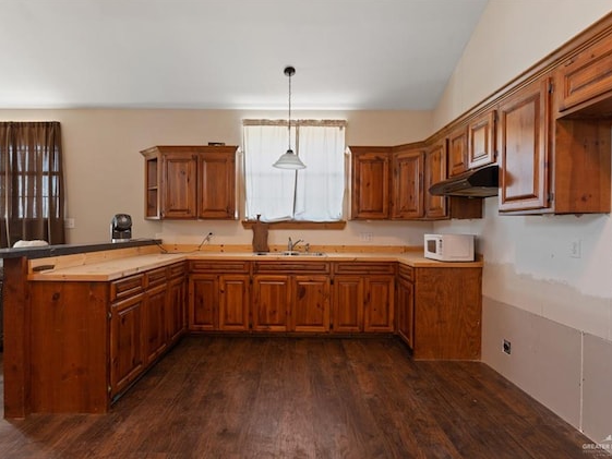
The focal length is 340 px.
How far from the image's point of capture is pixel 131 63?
12.5 feet

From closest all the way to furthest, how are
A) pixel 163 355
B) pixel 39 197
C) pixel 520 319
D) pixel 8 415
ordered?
pixel 8 415, pixel 520 319, pixel 163 355, pixel 39 197

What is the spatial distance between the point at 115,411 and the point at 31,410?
0.55 metres

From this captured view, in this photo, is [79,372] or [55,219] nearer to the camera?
[79,372]

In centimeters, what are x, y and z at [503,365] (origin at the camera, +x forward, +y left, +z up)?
(299, -169, -117)

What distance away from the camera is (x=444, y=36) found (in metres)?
3.56

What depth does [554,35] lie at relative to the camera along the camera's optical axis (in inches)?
93.6

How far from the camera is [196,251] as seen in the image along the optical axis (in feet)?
14.7

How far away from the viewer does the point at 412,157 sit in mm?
4067

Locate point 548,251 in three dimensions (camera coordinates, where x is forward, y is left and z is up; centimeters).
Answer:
(248, -171, -15)

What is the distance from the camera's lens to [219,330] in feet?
12.7

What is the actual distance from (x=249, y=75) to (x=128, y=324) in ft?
9.81

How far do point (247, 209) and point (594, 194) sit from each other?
3.50 m

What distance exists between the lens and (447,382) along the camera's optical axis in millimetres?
2873

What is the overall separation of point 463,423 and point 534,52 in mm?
2696

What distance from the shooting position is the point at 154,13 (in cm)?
327

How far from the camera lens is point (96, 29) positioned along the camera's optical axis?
11.2ft

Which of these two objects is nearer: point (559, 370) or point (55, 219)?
point (559, 370)

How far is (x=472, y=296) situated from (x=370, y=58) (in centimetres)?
272

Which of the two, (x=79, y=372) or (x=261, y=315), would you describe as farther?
(x=261, y=315)

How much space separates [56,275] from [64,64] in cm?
291

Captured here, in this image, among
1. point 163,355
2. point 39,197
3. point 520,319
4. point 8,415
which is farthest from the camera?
point 39,197

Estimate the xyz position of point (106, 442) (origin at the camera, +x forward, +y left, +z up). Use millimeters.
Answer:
(1997, 1189, -1265)
